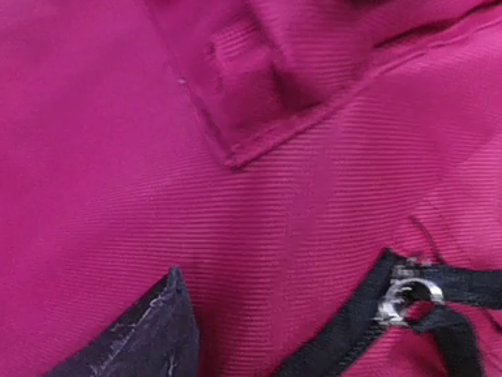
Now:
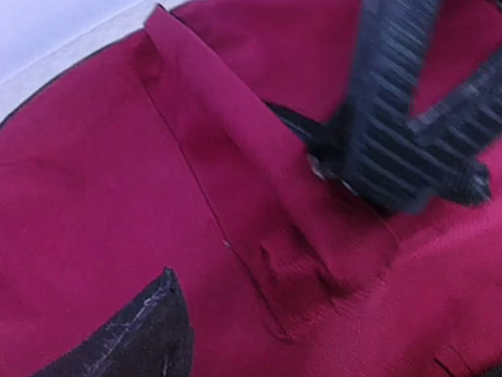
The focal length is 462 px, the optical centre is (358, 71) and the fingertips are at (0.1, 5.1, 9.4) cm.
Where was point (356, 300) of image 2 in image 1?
[318, 116]
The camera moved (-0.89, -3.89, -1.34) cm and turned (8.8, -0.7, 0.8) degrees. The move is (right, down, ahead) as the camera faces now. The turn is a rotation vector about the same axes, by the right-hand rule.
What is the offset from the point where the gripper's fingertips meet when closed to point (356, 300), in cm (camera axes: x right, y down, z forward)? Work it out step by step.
In image 1: (318, 116)
Lens distortion: too large to triangulate
Depth ~ 12.6 cm
Right of the camera ~ -0.1 cm
Down from the camera ~ 6.8 cm
Offset = (right, down, depth) - fingertips = (-0.1, 6.8, 12.6) - (0.1, 5.1, 9.4) = (-0.2, 1.7, 3.2) cm
Between the fingers? no
